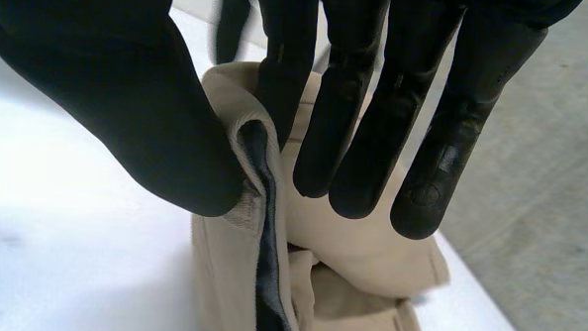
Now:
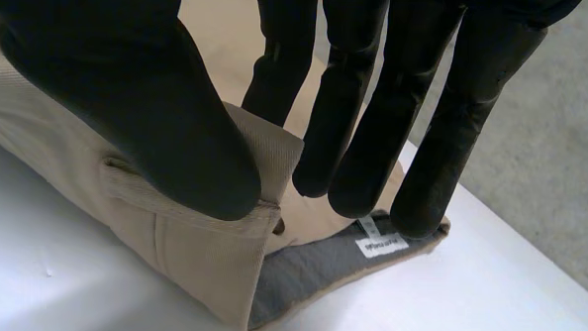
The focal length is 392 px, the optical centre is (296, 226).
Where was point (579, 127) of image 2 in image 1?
out of view
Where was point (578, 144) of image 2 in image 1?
out of view
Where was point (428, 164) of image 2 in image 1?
on the gripper
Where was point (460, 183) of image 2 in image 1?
out of view
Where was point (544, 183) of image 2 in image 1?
out of view
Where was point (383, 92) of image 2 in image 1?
on the gripper
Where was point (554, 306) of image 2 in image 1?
out of view
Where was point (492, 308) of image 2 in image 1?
out of view
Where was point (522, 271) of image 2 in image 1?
out of view
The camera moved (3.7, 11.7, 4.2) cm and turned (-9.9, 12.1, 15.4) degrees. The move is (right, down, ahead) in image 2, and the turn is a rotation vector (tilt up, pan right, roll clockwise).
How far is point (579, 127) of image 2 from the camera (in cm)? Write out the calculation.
Match in image 1: out of view, so can't triangulate
Depth ~ 55.8 cm
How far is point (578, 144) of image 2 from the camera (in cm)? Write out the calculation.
Match in image 1: out of view, so can't triangulate
Depth ~ 56.3 cm
